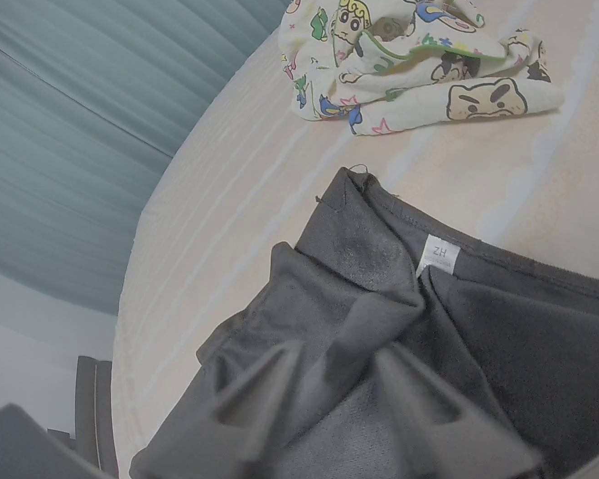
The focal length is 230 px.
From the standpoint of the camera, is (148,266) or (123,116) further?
(123,116)

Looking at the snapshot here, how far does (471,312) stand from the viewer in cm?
8.8

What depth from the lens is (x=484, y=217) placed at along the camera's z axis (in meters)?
0.099

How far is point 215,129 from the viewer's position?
61.7 centimetres

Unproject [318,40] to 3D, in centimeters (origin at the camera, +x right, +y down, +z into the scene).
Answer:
(1.8, -25.6, 24.2)

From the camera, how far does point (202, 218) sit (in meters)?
0.384

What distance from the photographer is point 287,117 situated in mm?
305

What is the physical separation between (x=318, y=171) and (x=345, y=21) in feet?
0.433

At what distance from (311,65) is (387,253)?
26.1cm

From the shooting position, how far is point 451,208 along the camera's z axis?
0.374 feet

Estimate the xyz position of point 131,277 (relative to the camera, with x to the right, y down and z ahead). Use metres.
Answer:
(-0.612, 0.145, 0.765)

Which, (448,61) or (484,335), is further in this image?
(448,61)

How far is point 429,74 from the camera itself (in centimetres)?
11.4

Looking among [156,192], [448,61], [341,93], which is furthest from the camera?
[156,192]

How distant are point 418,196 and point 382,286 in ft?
0.197

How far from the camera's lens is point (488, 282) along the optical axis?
0.288ft

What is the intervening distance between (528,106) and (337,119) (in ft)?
0.567

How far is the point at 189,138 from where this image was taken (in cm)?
97.9

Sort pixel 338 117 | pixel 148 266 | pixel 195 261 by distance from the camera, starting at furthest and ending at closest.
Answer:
pixel 148 266
pixel 195 261
pixel 338 117

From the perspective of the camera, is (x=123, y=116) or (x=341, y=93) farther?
(x=123, y=116)

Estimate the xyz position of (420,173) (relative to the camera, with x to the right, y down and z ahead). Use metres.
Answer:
(0.078, -0.042, 0.135)

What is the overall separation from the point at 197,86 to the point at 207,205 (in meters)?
1.243

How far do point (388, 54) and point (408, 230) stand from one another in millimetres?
108
